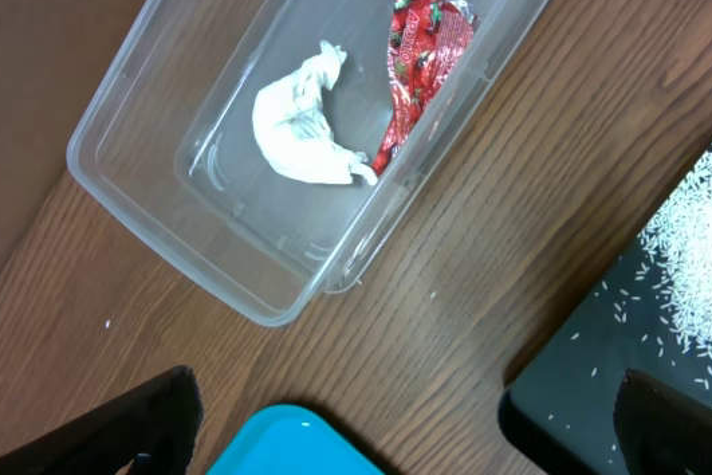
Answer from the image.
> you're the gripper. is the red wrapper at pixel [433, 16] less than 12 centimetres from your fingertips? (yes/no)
no
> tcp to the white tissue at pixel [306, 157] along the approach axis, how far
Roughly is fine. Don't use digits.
twenty-three centimetres
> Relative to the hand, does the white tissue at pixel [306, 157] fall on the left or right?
left
